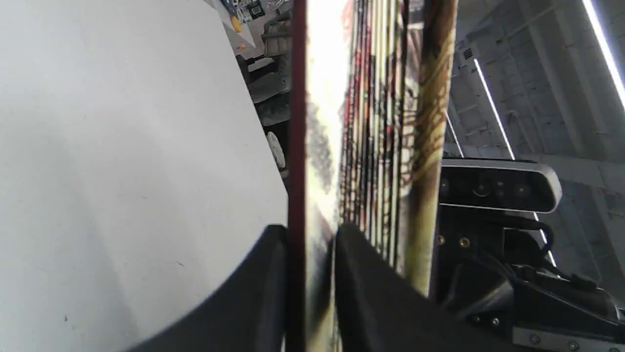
**Question:** Is pixel [593, 155] set back farther from the camera than pixel [268, 256]?
**Answer:** yes

**Question:** Please tell me the depth of pixel [590, 252] as seen from the camera. Roughly is fine.
**Answer:** 4.61 meters

**Question:** What is the depth value of pixel [73, 210]? Roughly is fine.
**Answer:** 0.24 meters

**Question:** Length of the straight line joining pixel [593, 155] and pixel [590, 252]? Roughly is fine.
**Answer:** 1.06 meters

**Question:** Need to know if pixel [572, 165] is further from the camera than pixel [39, 289].
**Answer:** yes

**Question:** In three-dimensional space, how far apart are pixel [73, 210] and pixel [268, 256]? Roughly is fine.
**Answer:** 0.18 meters

**Question:** How far back from the lens is pixel [42, 197]? Roughly is fine.
**Answer:** 0.22 meters

